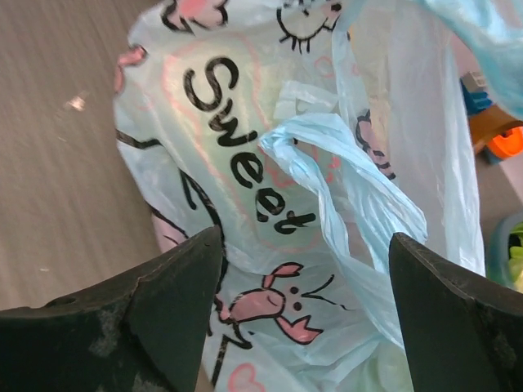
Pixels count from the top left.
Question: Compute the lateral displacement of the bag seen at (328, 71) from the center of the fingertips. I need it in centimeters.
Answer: 1.5 centimeters right

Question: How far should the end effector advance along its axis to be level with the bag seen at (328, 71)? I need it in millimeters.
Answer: 106 millimeters

